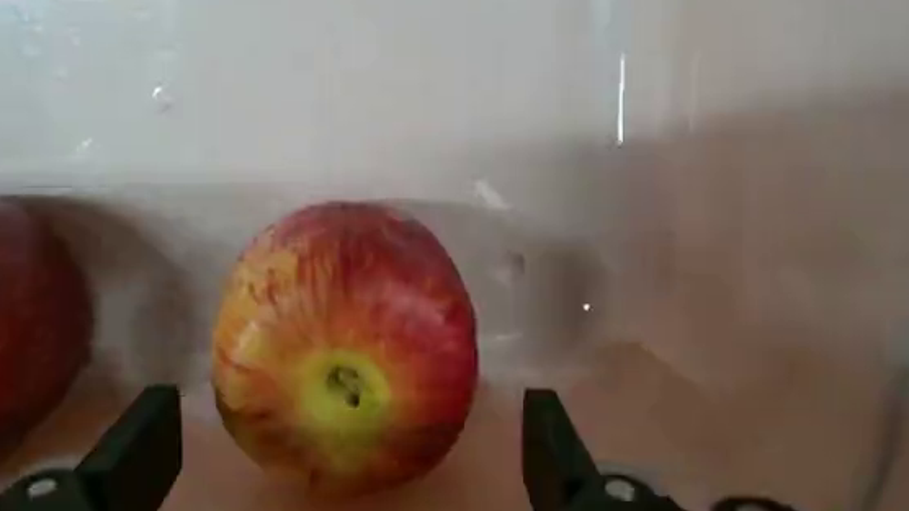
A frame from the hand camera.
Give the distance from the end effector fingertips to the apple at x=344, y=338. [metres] 0.030 m, roughly.
